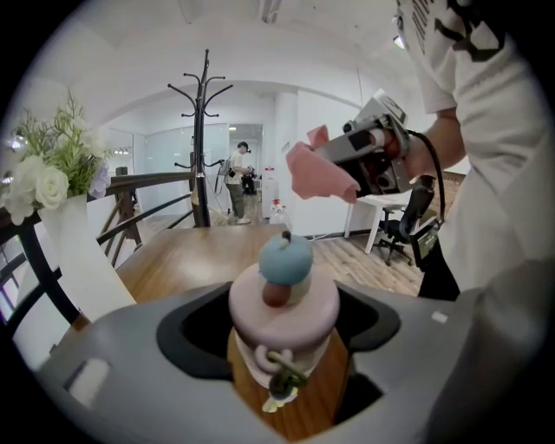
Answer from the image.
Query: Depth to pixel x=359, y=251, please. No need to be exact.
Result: Pixel x=359, y=251 sits about 174 centimetres away.
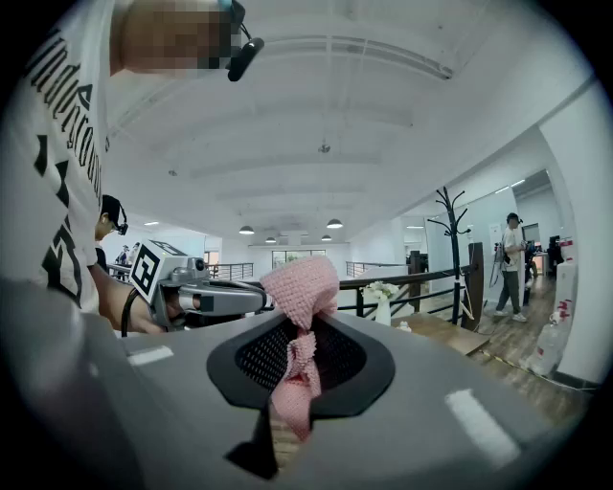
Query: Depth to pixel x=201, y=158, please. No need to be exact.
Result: Pixel x=201, y=158 sits about 281 centimetres away.
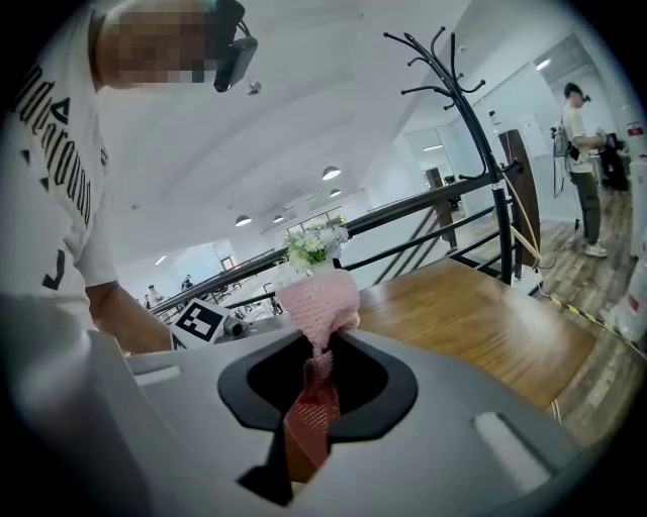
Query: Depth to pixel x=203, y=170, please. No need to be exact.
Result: Pixel x=203, y=170 sits about 298 centimetres away.
